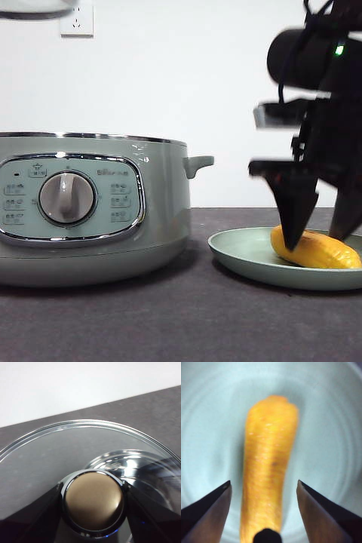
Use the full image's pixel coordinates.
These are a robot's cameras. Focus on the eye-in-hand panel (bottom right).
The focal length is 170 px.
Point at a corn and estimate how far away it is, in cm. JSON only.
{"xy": [267, 471], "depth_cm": 11.8}
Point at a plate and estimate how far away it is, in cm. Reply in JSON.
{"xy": [186, 437], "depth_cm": 15.0}
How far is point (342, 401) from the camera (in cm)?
14.3
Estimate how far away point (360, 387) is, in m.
0.132
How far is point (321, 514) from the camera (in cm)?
9.0
